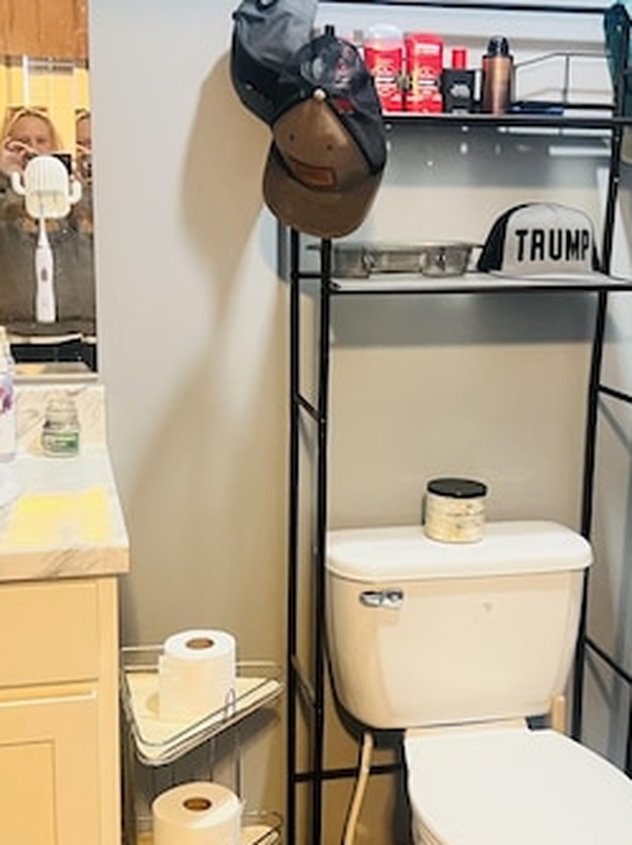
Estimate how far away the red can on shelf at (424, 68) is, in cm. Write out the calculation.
Edge pixels: (424, 32), (423, 114)
True size ≈ 13.0 cm
Apparent size = √((424 - 423)² + (114 - 32)²) = 82 px
Focal length ≈ 1180 px
Distance from the camera = focal length · true size / apparent size = 1180 · 13.0 / 82 = 187.1 cm
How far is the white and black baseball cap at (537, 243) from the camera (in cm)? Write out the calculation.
Edge pixels: (480, 250), (598, 247)
True size ≈ 19.7 cm
Apparent size = √((598 - 480)² + (250 - 247)²) = 118 px
Distance from the camera = focal length · true size / apparent size = 1180 · 19.7 / 118 = 197.0 cm
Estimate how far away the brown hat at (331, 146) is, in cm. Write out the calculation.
Edge pixels: (332, 26), (291, 229)
True size ≈ 30.2 cm
Apparent size = √((332 - 291)² + (229 - 26)²) = 207 px
Distance from the camera = focal length · true size / apparent size = 1180 · 30.2 / 207 = 172.2 cm
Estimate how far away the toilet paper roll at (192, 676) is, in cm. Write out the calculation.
Edge pixels: (197, 629), (197, 720)
True size ≈ 14.2 cm
Apparent size = 720 - 629 = 91 px
Distance from the camera = focal length · true size / apparent size = 1180 · 14.2 / 91 = 184.1 cm
